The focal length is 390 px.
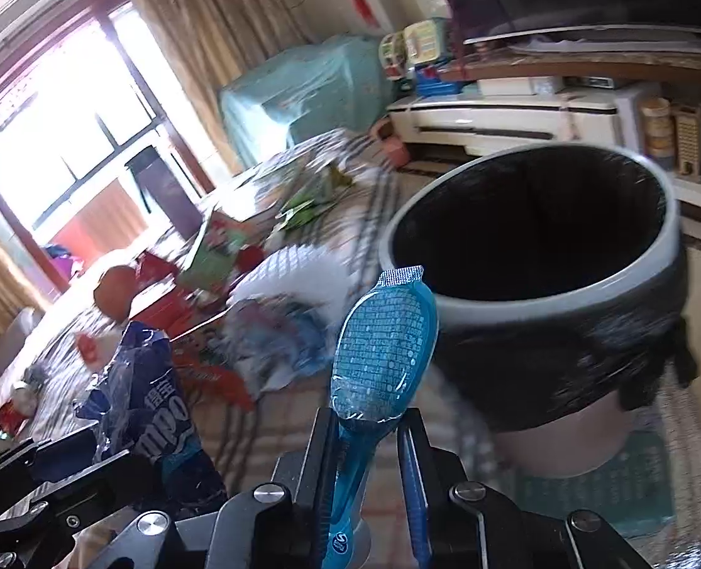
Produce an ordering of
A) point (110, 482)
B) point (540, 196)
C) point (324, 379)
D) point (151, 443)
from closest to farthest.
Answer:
point (110, 482) → point (151, 443) → point (324, 379) → point (540, 196)

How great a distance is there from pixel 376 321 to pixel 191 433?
0.315 feet

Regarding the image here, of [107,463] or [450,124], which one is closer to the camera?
[107,463]

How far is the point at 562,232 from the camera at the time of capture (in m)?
0.300

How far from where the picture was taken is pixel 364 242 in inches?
12.74

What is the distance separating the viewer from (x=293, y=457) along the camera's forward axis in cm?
9.4

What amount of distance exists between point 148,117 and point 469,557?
427.5cm

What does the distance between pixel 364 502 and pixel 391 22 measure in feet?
6.796

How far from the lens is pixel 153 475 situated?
4.90 inches

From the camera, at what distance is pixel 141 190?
60.3 cm

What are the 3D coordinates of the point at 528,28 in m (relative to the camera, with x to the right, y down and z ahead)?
(0.599, -0.911, 1.026)

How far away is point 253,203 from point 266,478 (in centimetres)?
40.8

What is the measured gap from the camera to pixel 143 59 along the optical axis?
2068 mm

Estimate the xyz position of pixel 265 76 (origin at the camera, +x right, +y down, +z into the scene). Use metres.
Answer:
(-0.499, -1.223, 1.998)

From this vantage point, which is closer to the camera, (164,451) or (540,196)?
(164,451)

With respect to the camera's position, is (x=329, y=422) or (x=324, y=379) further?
(x=324, y=379)

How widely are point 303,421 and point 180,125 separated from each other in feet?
8.944

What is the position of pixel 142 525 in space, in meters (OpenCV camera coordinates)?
(-0.044, 0.048, 0.060)

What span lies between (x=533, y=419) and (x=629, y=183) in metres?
0.180

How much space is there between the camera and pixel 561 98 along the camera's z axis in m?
0.928

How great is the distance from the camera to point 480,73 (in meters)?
1.134

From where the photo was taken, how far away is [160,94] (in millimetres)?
2224

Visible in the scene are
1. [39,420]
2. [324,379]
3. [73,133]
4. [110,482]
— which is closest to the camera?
[110,482]
